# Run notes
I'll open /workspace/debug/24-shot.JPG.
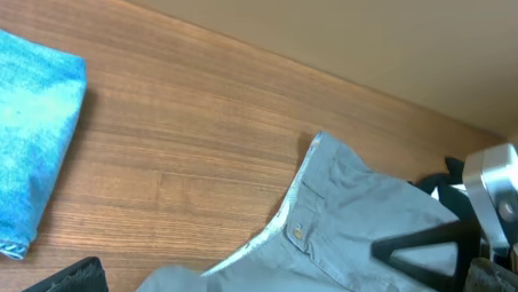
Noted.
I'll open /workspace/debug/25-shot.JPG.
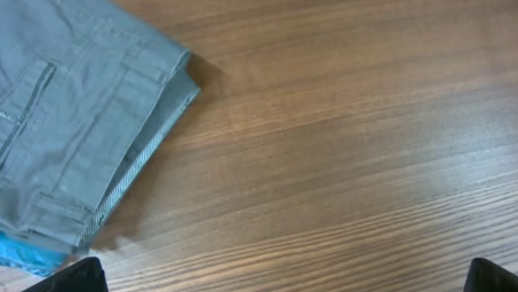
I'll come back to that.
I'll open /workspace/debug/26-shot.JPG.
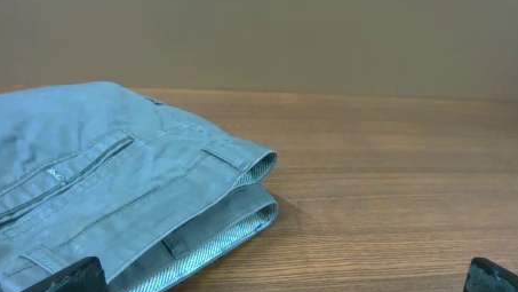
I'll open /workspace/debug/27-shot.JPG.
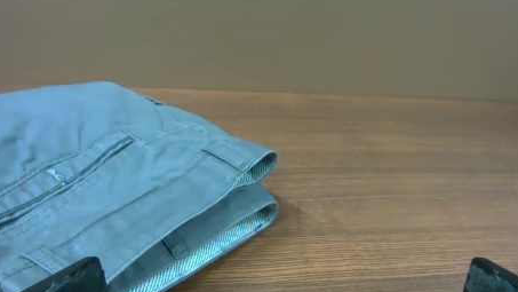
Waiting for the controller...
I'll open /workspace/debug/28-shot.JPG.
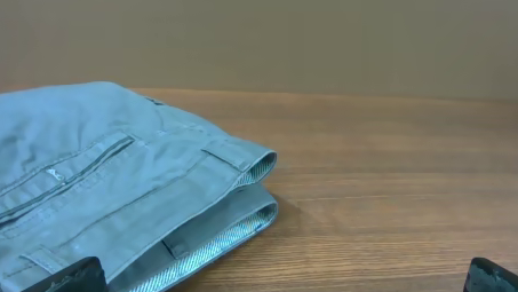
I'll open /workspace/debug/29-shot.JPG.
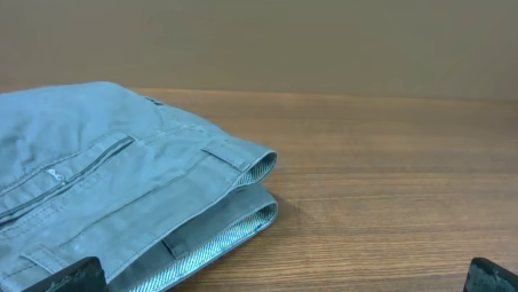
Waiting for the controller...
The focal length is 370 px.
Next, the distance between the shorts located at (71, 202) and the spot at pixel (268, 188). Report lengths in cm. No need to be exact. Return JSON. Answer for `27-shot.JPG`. {"answer_cm": 20}
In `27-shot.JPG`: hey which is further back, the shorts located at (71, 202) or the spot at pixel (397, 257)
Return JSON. {"answer": "spot at pixel (397, 257)"}
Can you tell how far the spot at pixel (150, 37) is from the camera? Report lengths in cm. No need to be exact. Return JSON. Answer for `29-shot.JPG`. {"answer_cm": 57}
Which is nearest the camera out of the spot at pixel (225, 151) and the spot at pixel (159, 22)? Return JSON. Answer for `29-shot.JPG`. {"answer": "spot at pixel (225, 151)"}
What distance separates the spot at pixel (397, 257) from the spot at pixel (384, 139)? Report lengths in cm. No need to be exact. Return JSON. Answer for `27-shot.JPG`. {"answer_cm": 22}
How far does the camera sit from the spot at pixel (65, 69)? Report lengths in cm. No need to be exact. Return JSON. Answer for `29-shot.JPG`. {"answer_cm": 60}
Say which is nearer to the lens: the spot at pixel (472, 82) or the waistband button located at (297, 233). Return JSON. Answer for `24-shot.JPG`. {"answer": "waistband button located at (297, 233)"}
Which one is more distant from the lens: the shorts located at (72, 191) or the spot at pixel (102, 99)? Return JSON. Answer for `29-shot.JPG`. {"answer": "spot at pixel (102, 99)"}
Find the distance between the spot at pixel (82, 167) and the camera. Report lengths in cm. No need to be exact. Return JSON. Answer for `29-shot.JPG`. {"answer_cm": 31}
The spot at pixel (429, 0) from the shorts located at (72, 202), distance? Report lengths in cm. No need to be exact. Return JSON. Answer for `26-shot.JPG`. {"answer_cm": 55}
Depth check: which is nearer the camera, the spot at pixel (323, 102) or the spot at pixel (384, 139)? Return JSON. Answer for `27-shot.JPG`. {"answer": "spot at pixel (384, 139)"}
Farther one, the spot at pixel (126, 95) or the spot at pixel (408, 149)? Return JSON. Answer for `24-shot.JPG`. {"answer": "spot at pixel (408, 149)"}
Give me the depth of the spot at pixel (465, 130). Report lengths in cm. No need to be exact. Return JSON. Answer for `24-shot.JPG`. {"answer_cm": 90}
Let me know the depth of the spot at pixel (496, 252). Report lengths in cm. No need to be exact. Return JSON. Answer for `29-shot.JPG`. {"answer_cm": 34}
